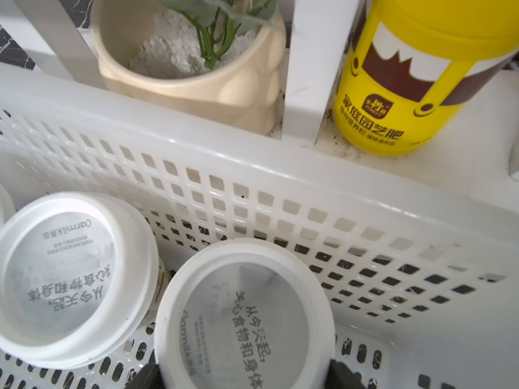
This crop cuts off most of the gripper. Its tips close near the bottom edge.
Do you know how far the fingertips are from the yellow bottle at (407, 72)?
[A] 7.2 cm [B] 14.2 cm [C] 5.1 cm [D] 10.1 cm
B
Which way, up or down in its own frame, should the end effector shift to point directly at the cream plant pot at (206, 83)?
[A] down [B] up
B
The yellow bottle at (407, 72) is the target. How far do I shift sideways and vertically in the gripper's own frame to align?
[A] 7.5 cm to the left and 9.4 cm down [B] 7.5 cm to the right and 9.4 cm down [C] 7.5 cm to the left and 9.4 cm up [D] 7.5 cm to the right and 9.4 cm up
D
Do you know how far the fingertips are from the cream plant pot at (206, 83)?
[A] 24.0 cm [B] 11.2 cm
B
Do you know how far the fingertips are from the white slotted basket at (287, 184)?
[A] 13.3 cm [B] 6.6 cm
B
